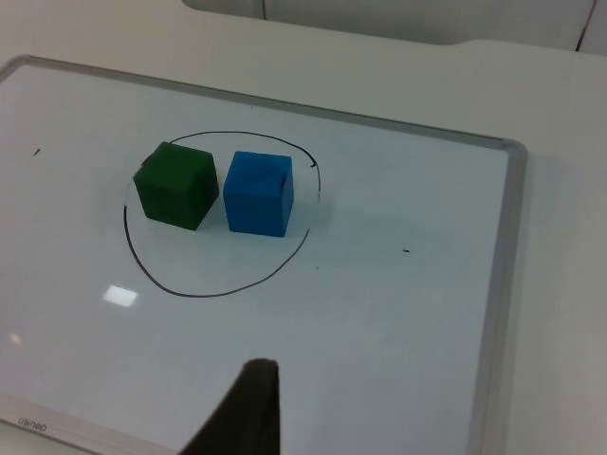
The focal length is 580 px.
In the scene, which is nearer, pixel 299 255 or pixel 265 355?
pixel 265 355

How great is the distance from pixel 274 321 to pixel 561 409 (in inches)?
8.12

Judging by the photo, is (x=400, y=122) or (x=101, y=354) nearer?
(x=101, y=354)

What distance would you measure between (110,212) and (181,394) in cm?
19.6

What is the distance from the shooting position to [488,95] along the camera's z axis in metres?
0.63

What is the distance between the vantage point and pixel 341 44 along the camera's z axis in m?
0.70

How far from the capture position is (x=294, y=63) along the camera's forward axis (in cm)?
67.6

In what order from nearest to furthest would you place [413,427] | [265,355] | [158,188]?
[413,427], [265,355], [158,188]

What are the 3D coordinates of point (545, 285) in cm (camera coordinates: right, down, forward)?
(19.1, 3.3, 45.9)

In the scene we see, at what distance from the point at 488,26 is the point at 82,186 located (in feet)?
1.67

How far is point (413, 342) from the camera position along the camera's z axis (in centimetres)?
42.2

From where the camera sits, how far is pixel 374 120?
0.59m

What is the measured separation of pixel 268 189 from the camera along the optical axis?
0.46m

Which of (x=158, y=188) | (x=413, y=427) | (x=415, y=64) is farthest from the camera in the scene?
(x=415, y=64)

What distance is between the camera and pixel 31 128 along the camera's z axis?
0.59m

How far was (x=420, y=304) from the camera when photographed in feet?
1.46

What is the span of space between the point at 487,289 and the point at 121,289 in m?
0.29

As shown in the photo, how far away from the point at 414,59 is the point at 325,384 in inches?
17.11

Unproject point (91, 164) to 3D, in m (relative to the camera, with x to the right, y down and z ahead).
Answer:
(-0.202, -0.076, 0.558)

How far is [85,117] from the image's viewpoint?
23.87 inches

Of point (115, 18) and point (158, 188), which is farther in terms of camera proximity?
point (115, 18)

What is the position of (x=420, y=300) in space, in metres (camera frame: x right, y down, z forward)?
(0.091, 0.044, 0.446)

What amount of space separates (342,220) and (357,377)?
153 millimetres
